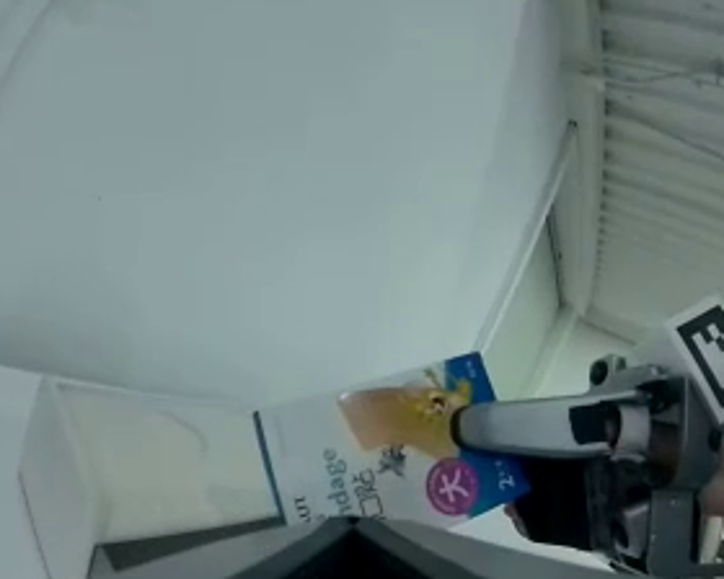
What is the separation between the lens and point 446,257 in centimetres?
129.3

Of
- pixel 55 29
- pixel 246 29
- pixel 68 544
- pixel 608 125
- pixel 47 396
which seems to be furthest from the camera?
pixel 608 125

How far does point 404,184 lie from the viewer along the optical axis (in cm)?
95.1

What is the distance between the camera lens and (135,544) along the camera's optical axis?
14.3 cm

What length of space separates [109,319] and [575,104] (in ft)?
7.654

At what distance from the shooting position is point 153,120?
0.455m

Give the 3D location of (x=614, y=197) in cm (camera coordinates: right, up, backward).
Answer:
(202.6, 77.0, -284.6)

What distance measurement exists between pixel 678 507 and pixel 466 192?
1.179 meters

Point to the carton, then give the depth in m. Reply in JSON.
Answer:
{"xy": [396, 458], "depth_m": 0.183}

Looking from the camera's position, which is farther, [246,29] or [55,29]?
[246,29]

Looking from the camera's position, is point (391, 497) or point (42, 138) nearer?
point (391, 497)

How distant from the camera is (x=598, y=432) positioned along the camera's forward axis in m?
0.184

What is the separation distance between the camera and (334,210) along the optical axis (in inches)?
31.08

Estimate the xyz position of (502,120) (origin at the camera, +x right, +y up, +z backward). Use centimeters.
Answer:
(49.1, 59.7, -128.8)

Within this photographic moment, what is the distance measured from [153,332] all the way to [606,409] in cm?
58.1

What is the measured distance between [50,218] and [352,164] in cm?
55.2

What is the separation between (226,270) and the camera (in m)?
0.625

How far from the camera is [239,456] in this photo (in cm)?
26.8
